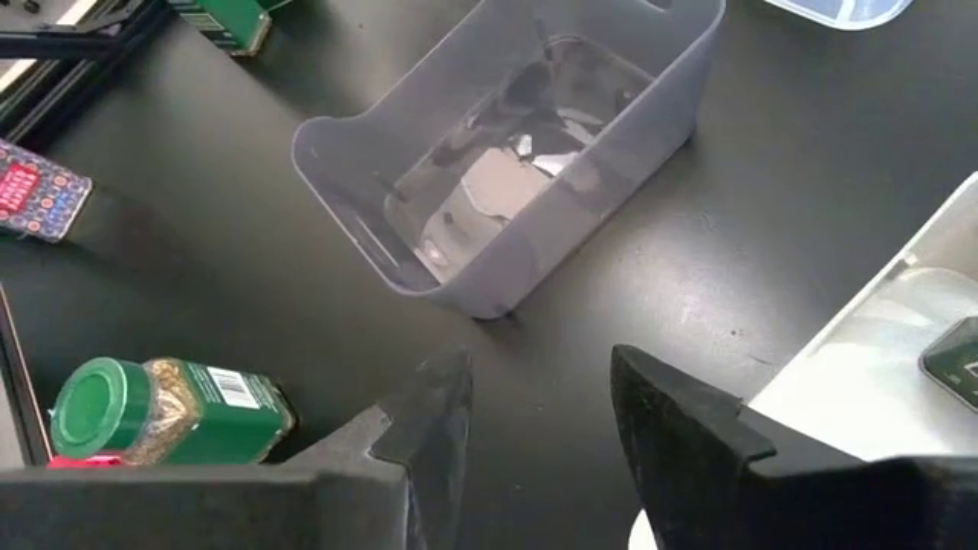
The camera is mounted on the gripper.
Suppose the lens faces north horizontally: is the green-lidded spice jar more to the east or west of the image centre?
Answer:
west
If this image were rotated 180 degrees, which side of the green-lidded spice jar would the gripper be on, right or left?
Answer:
left
